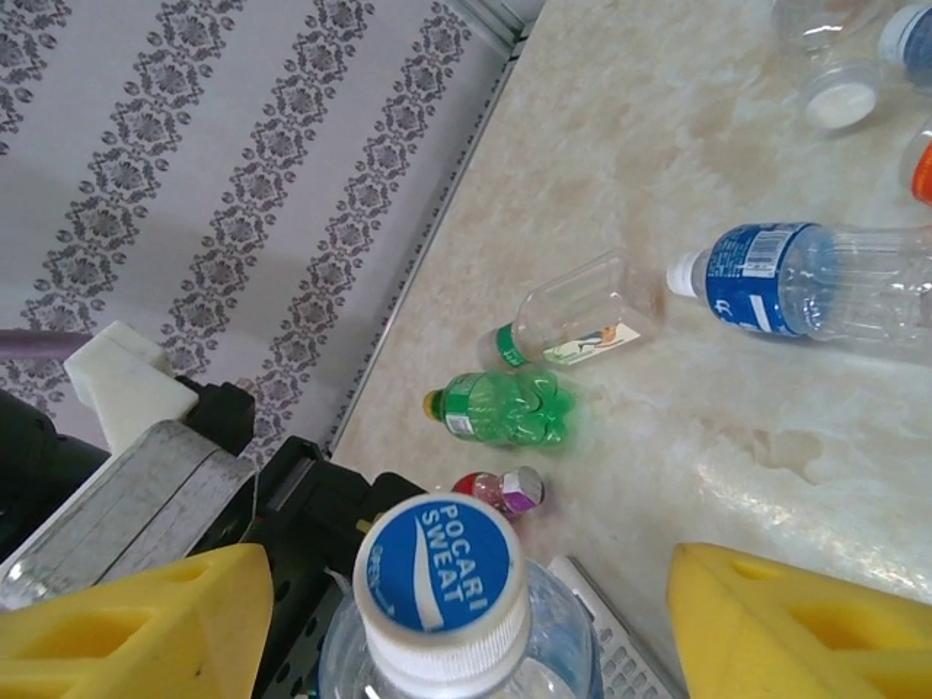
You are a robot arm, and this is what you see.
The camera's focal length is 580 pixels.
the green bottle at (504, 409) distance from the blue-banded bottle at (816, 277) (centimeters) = 23.5
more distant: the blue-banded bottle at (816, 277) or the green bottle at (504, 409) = green bottle
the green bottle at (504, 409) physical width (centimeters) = 6.1
